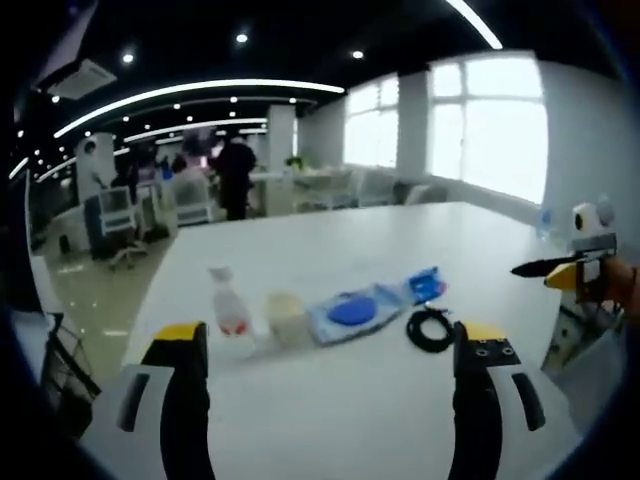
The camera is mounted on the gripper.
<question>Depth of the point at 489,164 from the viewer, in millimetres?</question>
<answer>It's about 1862 millimetres away.</answer>
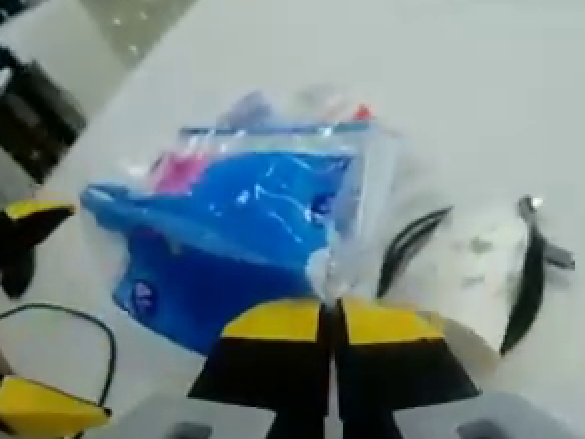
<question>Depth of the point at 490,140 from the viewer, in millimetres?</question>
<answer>It's about 299 millimetres away.</answer>
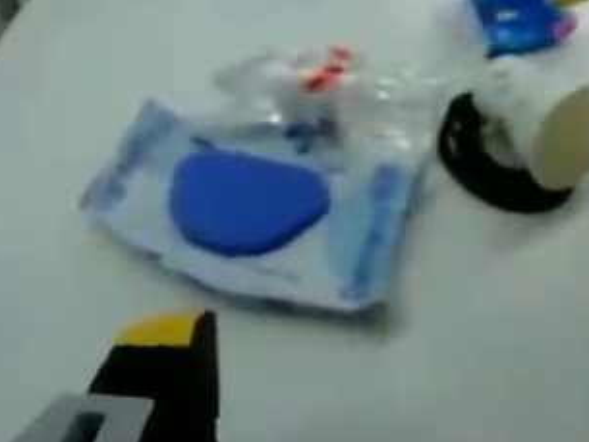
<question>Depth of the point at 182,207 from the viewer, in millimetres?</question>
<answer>It's about 252 millimetres away.</answer>
